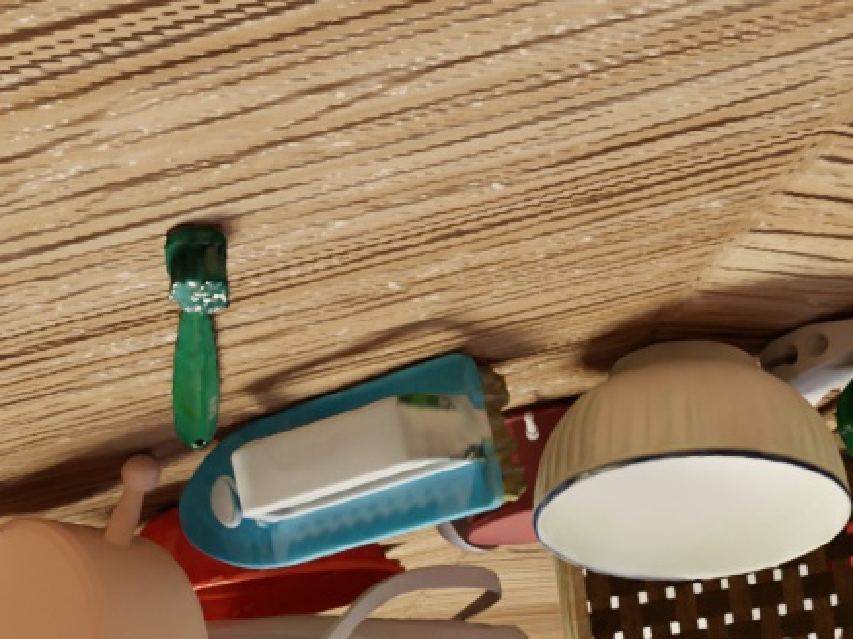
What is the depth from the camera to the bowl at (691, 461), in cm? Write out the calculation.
Opposite edges: (533, 497), (852, 497)
Real size across the line of sight ≈ 12.0 cm
Apparent size = 852 − 533 = 319 px
Focal length ≈ 1790 px
Distance from the camera = focal length × real size / apparent size = 1790 × 12.0 / 319 = 67.3 cm
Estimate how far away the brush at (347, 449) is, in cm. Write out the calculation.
Opposite edges: (178, 517), (503, 424)
Real size across the line of sight ≈ 12.0 cm
Apparent size = √((503 − 178)² + (517 − 424)²) = 338 px
Distance from the camera = focal length × real size / apparent size = 1790 × 12.0 / 338 = 63.6 cm
